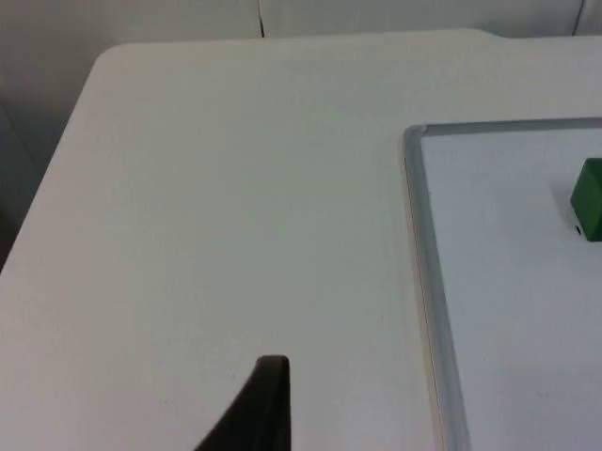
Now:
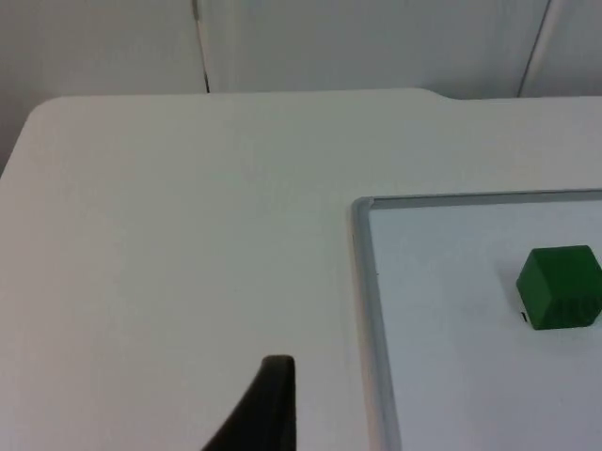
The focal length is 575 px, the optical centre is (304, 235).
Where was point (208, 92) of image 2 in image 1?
[262, 37]
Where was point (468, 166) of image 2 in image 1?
[522, 97]
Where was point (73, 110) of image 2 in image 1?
[136, 55]
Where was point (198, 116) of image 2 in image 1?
[253, 58]
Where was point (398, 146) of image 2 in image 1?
[450, 80]
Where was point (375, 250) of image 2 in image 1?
[427, 173]
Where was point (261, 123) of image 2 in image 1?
[313, 63]
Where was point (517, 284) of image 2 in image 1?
[571, 200]
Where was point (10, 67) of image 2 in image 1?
[79, 14]
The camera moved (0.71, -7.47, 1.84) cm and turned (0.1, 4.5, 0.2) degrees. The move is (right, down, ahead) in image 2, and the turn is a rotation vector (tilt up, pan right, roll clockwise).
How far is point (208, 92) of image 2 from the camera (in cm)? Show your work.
In image 1: (262, 37)
Lens distortion: small
Without the rotation = (262, 37) rotated by (-0.1, -4.5, -0.2) degrees = (216, 37)
Parallax in y = 37 − 92 = -55 px
Pixels from centre = 37 − 235 = -198 px
Depth = (focal length × move down − pixels from centre × move ahead) / parallax = (575 × (-7.47) − (-198) × 1.84) / (-55) = (-4295.25 − (-364.32)) / (-55) = -3930.93 / (-55) = 71.5 cm
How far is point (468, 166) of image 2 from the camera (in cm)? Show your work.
In image 1: (522, 97)
Lens distortion: small
Without the rotation = (522, 97) rotated by (-0.1, -4.5, -0.2) degrees = (471, 101)
Parallax in y = 101 − 166 = -65 px
Pixels from centre = 101 − 235 = -134 px
Depth = (focal length × move down − pixels from centre × move ahead) / parallax = (575 × (-7.47) − (-134) × 1.84) / (-65) = (-4295.25 − (-246.56)) / (-65) = -4048.69 / (-65) = 62.3 cm
